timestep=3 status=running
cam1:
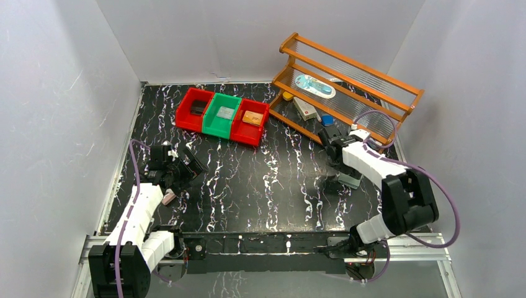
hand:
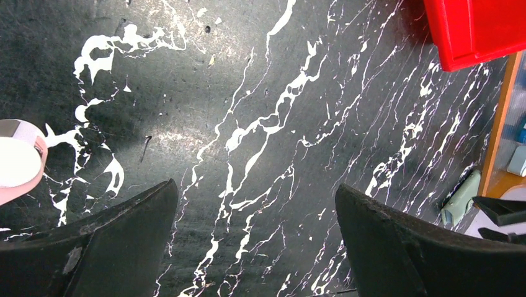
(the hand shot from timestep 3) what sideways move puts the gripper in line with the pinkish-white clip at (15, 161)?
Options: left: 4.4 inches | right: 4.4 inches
left: 4.4 inches
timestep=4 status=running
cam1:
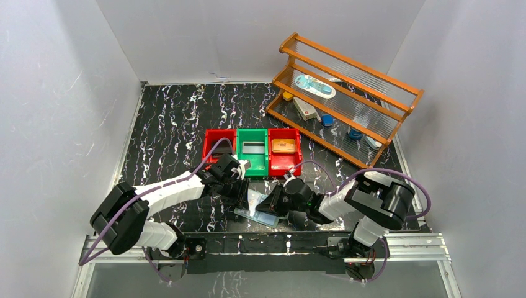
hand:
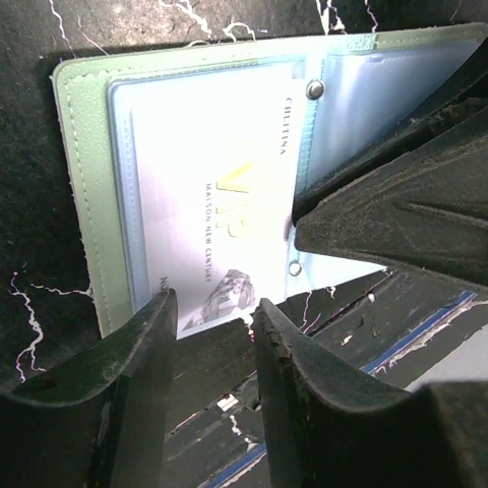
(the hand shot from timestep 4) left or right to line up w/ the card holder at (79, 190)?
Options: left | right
left
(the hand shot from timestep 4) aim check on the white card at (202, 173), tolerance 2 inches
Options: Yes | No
Yes
